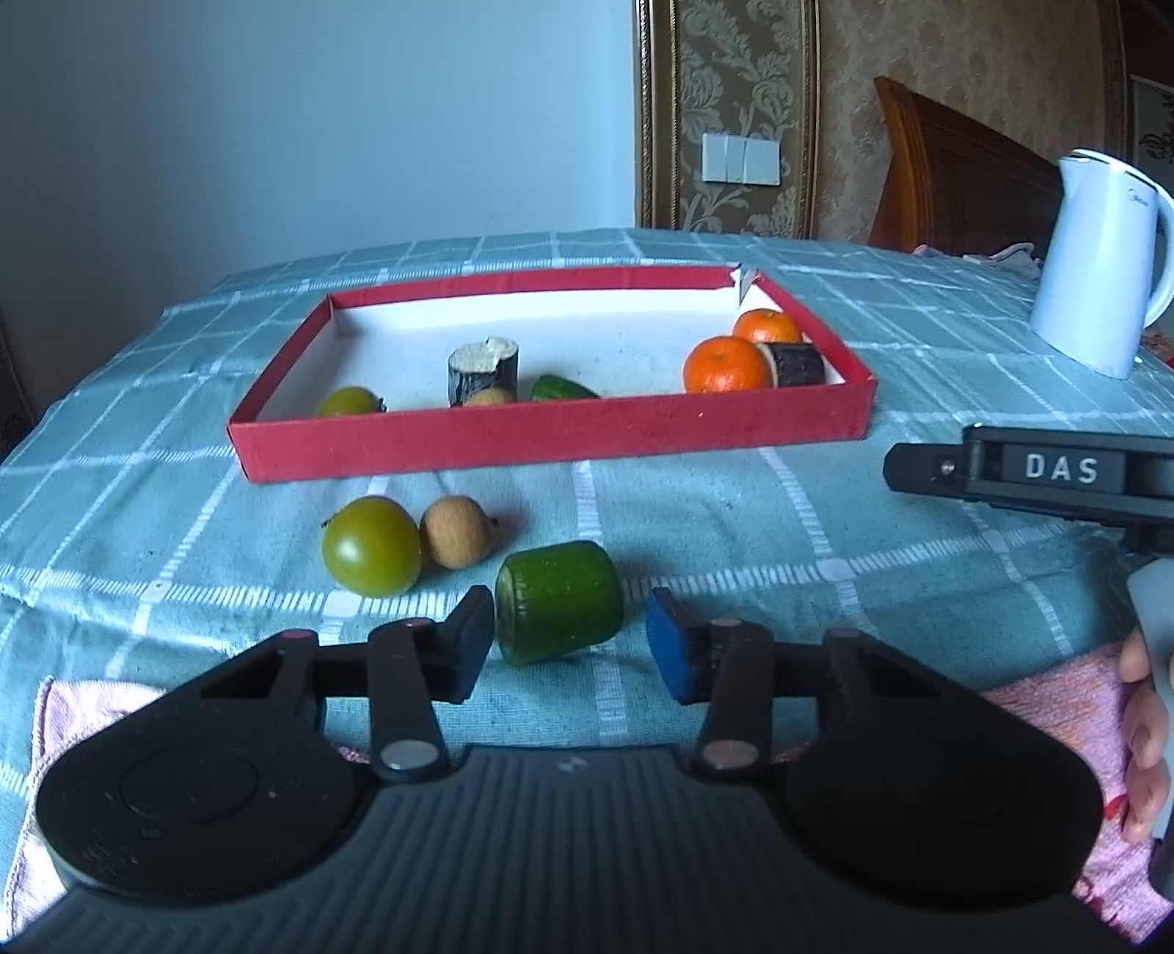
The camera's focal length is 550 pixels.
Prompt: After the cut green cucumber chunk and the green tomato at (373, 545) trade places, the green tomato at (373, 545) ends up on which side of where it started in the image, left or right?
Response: right

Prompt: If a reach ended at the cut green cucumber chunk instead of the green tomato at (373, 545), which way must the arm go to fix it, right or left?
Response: left

